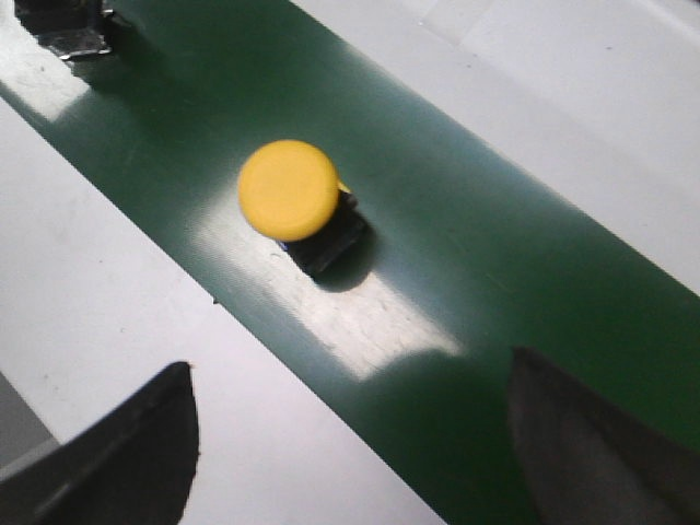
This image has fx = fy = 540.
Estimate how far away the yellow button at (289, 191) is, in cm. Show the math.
True size ≈ 3.6 cm
Endpoints: (289, 140), (289, 241)
Apparent size = 241 - 140 = 101 px
Depth = focal length · true size / apparent size = 540 · 3.6 / 101 = 19.2 cm
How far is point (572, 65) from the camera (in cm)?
34.1
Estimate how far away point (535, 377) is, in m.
0.101
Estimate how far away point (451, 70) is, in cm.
35.0
